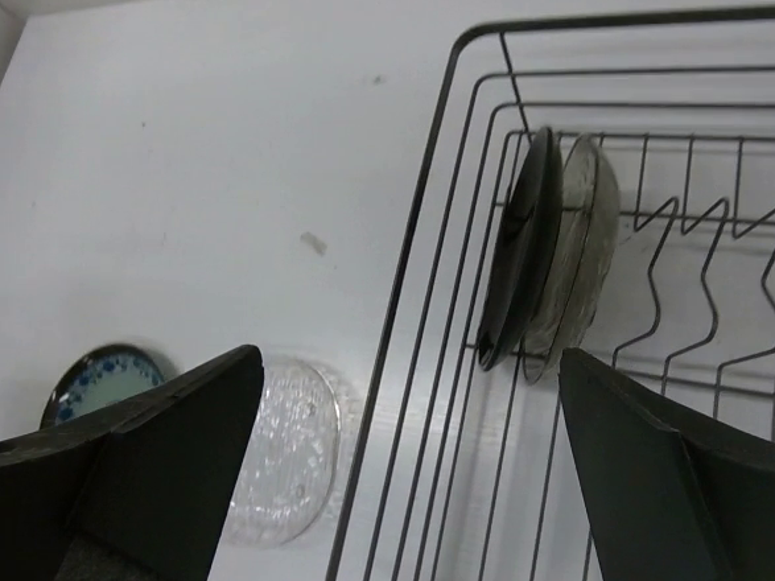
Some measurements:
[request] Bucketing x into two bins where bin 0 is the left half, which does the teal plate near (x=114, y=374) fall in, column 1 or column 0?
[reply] column 0
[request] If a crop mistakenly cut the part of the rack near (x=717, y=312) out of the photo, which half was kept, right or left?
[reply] left
